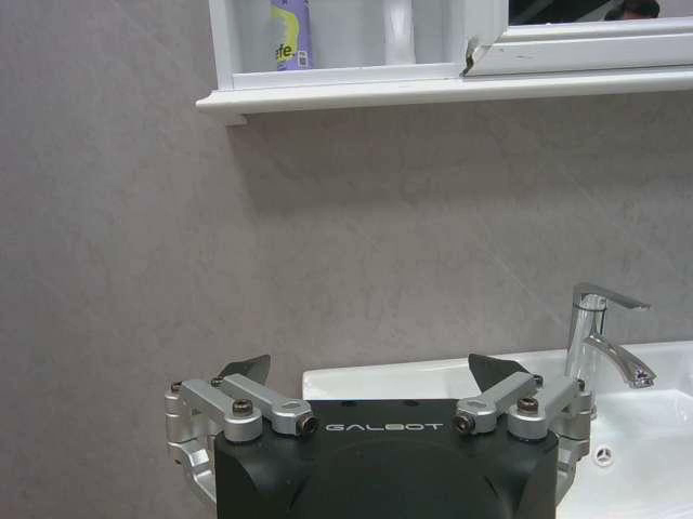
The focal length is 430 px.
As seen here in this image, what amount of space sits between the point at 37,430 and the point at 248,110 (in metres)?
0.60

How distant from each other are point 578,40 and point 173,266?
585 millimetres

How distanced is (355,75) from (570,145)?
33.4cm

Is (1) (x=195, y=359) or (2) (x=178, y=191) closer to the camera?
(2) (x=178, y=191)

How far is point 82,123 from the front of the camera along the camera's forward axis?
0.57 m

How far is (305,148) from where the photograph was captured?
1.927ft

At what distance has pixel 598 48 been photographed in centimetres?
46.9

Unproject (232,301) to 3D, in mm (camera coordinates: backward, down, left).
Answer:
(-628, 53, 171)

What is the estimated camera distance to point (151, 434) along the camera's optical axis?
667 mm

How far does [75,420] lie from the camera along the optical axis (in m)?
0.66

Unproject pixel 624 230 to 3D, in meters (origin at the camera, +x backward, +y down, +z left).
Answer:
(-0.632, -0.052, -0.413)

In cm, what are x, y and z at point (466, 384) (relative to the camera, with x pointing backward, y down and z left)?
(-63.4, 17.8, -17.6)

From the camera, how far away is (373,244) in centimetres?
61.9

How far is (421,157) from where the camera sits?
1.956ft

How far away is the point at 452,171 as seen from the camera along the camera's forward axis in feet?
1.98

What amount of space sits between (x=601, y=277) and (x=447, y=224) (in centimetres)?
25.6

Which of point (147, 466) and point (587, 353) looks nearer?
point (587, 353)

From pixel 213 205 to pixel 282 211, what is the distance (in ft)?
0.32

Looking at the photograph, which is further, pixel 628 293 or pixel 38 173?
pixel 628 293

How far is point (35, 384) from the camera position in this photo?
0.64 m

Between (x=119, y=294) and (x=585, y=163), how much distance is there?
702 millimetres
